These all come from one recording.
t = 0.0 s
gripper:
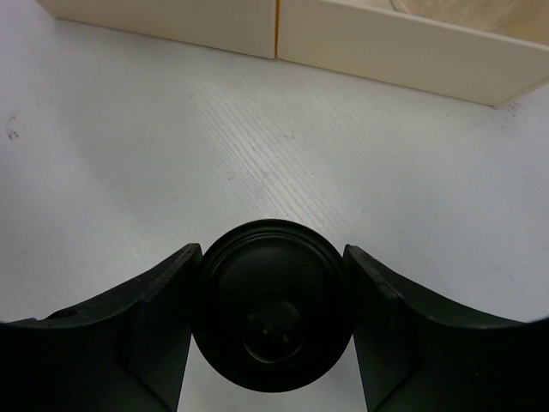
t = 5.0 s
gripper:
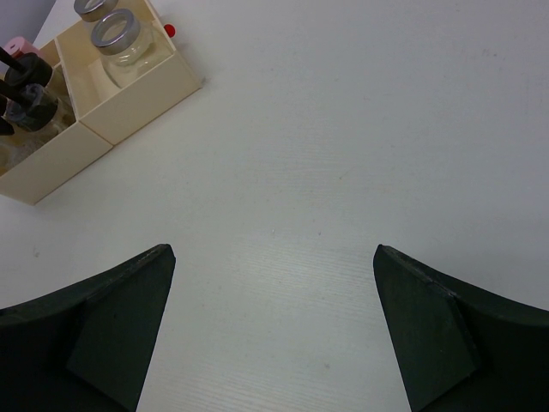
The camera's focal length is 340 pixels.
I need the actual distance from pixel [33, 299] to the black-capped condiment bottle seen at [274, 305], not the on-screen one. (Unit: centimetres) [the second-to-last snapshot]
19.9cm
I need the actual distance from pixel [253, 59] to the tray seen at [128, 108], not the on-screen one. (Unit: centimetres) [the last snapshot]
19.4cm
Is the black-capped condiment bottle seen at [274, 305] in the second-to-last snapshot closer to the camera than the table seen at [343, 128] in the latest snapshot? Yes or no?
Yes
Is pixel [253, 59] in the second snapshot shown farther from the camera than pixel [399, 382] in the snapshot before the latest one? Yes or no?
Yes
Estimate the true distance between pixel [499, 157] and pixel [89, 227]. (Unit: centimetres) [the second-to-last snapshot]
29.1cm
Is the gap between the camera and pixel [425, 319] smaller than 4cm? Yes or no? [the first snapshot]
No
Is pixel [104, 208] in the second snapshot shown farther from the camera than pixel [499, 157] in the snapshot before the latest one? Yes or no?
Yes
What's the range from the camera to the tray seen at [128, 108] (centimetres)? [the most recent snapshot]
47.7cm
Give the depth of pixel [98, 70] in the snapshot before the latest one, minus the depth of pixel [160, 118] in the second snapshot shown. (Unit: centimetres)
-27.0cm
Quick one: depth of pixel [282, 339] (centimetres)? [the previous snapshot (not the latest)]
10.3cm
